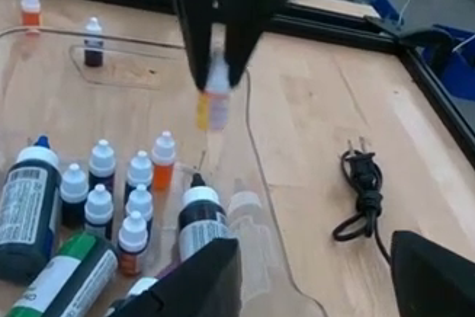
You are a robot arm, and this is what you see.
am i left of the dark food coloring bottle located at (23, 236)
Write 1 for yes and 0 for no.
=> 0
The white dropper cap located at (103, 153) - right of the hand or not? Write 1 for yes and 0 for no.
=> 0
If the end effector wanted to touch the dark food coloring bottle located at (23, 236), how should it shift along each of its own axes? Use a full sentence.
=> The TCP reaches the dark food coloring bottle located at (23, 236) after a tool-frame translation of 15.4cm to the left, 7.4cm down and 14.3cm forward.
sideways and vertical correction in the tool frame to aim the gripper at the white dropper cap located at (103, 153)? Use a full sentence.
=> In the tool frame, pointing the fingers straight at the white dropper cap located at (103, 153) calls for a shift of 12.5cm to the left and 4.6cm down.
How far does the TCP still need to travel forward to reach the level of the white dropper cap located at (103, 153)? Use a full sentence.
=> The approach-axis offset between the TCP and the white dropper cap located at (103, 153) is 20.7cm.
